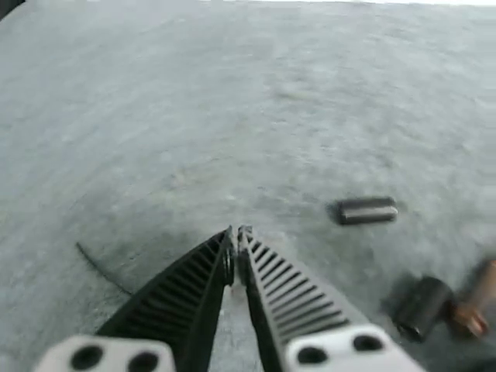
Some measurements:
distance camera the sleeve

Approximately 22.1cm

